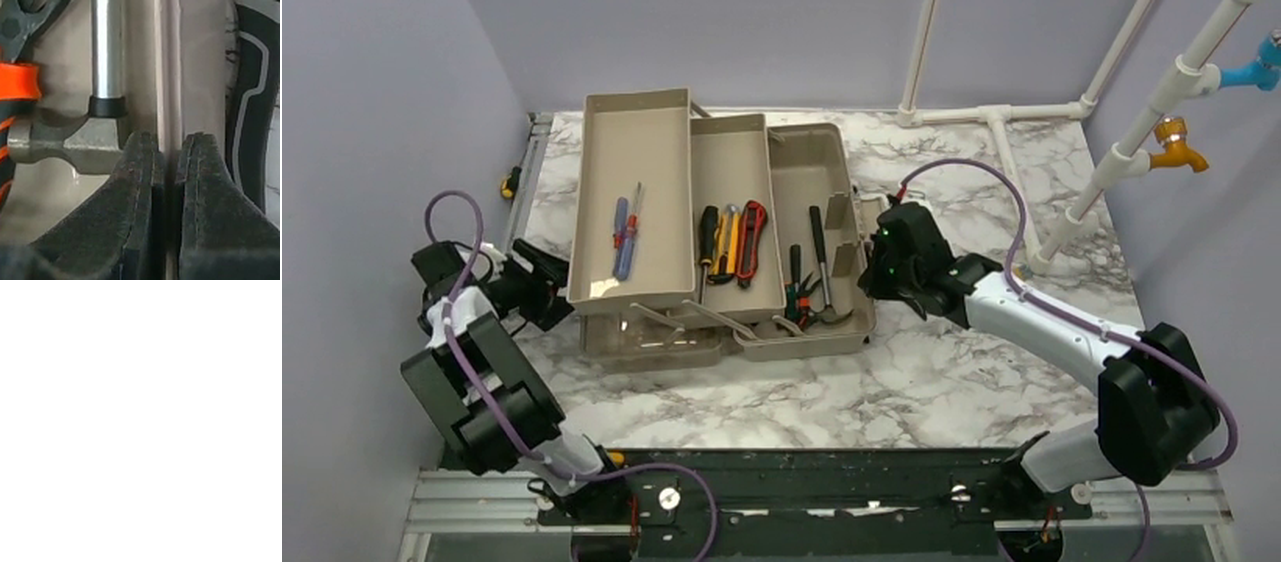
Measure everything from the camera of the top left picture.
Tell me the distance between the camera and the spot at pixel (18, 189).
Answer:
About 0.265 m.
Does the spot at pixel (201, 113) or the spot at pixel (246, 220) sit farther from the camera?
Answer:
The spot at pixel (201, 113) lies farther out.
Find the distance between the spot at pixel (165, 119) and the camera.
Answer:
Maybe 0.130 m.
